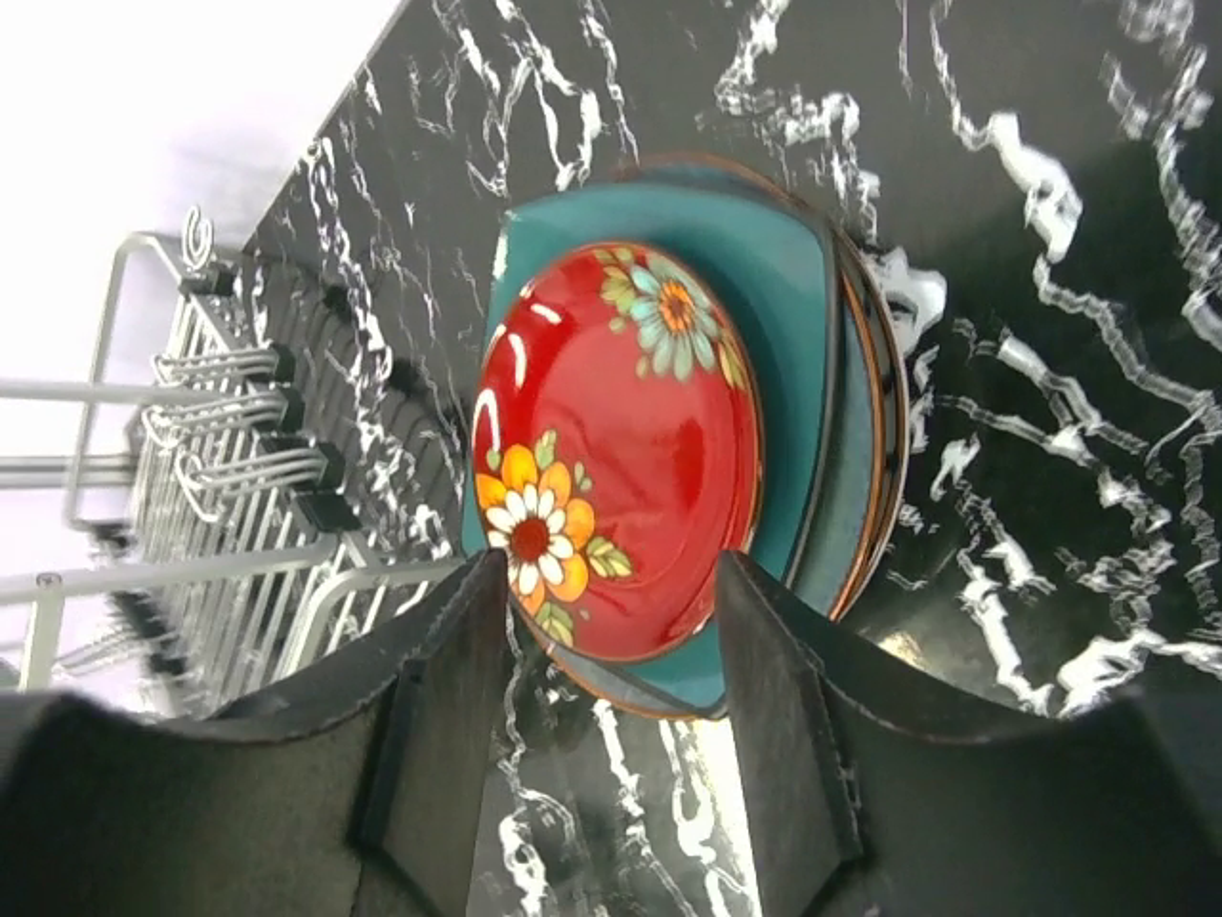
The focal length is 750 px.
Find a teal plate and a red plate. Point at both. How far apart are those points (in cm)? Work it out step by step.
Teal plate: pixel (770, 272), depth ≈ 23.4 cm
Red plate: pixel (617, 411), depth ≈ 28.9 cm
Gap in the image plane ≈ 6.2 cm
Depth gap = 28.9 - 23.4 = 5.5 cm
Total distance = √(gap in the image plane² + depth gap²) = √(6.2² + 5.5²) = 8.3 cm
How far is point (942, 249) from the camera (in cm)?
26.0
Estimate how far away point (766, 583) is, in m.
0.119
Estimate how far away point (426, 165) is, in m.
0.465
